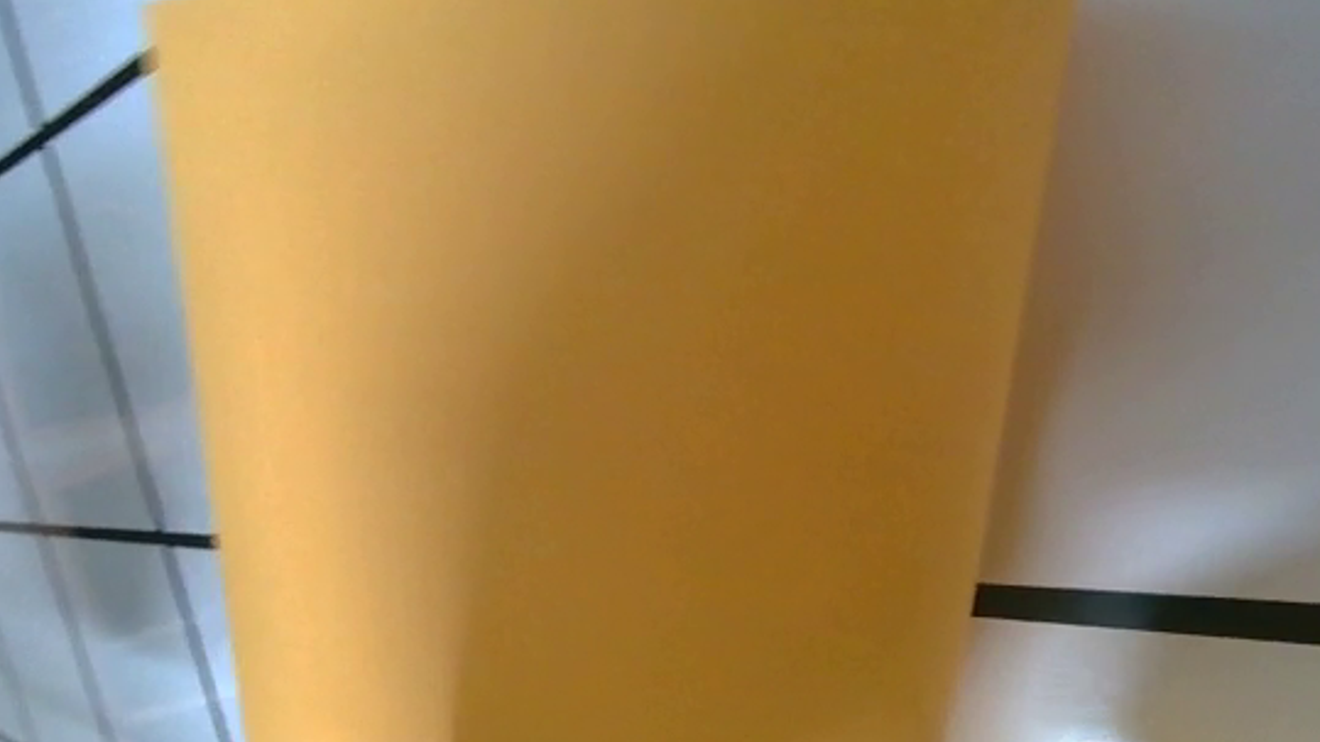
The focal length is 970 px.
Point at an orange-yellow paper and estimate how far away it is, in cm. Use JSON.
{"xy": [608, 251], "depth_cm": 7.8}
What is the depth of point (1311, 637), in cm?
8.6
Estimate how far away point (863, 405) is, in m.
0.081
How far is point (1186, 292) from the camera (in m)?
0.085
